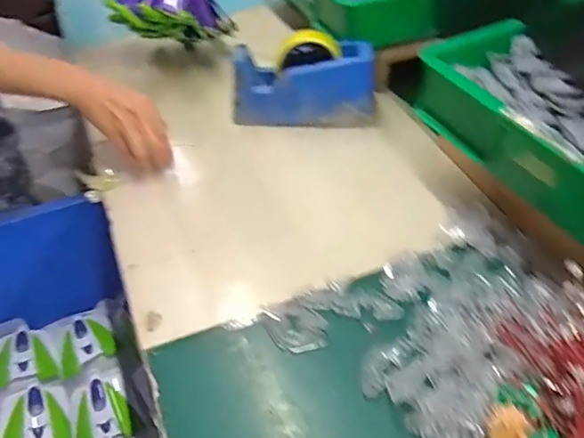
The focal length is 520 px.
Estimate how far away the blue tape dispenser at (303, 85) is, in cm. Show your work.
Opposite edges: (234, 85), (374, 83)
Physical size ≈ 19.6 cm
Apparent size = √((374 − 234)² + (85 − 83)²) = 140 px
Depth = focal length × physical size ÷ apparent size = 520 × 19.6 ÷ 140 = 72.8 cm
